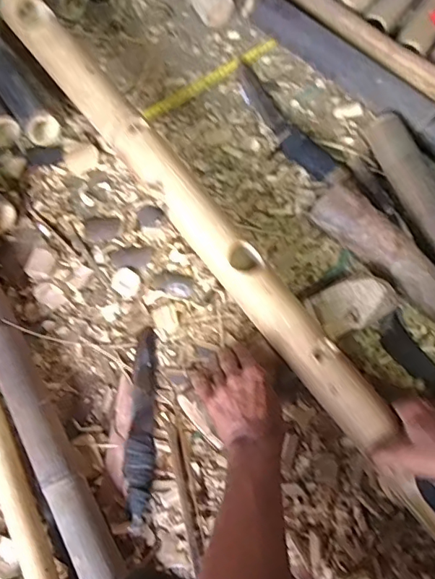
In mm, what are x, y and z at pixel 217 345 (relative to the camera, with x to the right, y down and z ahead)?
(-1, 84, 701)

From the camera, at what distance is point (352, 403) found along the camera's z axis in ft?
1.95

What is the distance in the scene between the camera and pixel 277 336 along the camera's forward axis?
629mm

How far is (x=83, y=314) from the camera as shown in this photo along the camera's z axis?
69.8 cm

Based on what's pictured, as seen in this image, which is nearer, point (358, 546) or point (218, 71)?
point (358, 546)

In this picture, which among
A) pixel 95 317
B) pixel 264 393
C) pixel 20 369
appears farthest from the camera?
pixel 95 317

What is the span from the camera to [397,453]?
0.54m

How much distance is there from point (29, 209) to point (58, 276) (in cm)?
12.8

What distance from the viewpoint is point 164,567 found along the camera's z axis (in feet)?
1.88

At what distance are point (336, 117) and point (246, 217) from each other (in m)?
0.25

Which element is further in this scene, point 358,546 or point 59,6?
point 59,6

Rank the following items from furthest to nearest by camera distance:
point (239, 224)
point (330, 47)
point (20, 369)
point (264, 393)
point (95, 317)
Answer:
1. point (330, 47)
2. point (239, 224)
3. point (95, 317)
4. point (20, 369)
5. point (264, 393)

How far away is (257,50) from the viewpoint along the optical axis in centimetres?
92.0

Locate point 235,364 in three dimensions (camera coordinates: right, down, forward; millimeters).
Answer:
(21, 97, 610)

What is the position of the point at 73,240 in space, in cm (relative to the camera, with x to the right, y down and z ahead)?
(-22.8, -7.6, 74.4)

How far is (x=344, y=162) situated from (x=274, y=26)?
0.28m

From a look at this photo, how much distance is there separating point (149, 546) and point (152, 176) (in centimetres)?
50.3

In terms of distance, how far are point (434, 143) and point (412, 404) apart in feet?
1.51

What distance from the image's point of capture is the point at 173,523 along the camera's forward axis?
1.952ft

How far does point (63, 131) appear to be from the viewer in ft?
2.67

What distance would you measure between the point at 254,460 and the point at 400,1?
0.84 m

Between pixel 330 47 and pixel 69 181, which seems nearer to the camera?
pixel 69 181

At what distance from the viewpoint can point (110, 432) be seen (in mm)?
628
